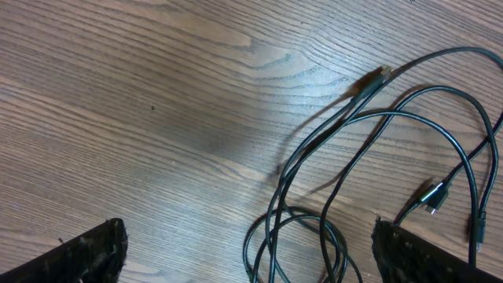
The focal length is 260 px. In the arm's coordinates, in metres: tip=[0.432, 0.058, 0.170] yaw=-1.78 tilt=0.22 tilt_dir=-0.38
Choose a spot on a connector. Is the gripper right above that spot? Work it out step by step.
Connector: at (481, 223)
Spot straight below the gripper: (244, 135)
Error right in the picture ≈ 0.279 m
Error up in the picture ≈ -0.104 m
Picture right, in the arm's axes = (cos(yaw), sin(yaw)) = (cos(-1.78), sin(-1.78)) = (-0.208, -0.978)
Picture up, in the arm's axes = (-sin(yaw), cos(yaw)) = (0.978, -0.208)
Move = error right × picture right + error up × picture up = 0.279 × (-0.208, -0.978) + (-0.104) × (0.978, -0.208) = (-0.160, -0.251) m
Goal = tip + move = (0.432, 0.058) + (-0.160, -0.251) = (0.272, -0.193) m
Distance to move = √((-0.160)² + (-0.251)²) = 0.298 m
Lined up (within 0.02 m)? 0.298 ≥ 0.02, so no
